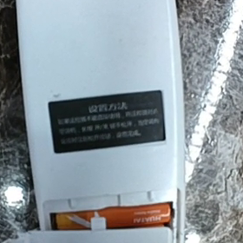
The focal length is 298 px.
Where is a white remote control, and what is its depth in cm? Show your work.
Location: (97, 25)
Endpoints: (25, 119), (183, 113)
Apparent size = √((183 - 25)² + (119 - 113)²) = 158 px
True size ≈ 5.2 cm
Distance from the camera = focal length · true size / apparent size = 298 · 5.2 / 158 = 9.8 cm
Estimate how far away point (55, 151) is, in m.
0.096
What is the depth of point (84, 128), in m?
0.095
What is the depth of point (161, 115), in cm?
9.5
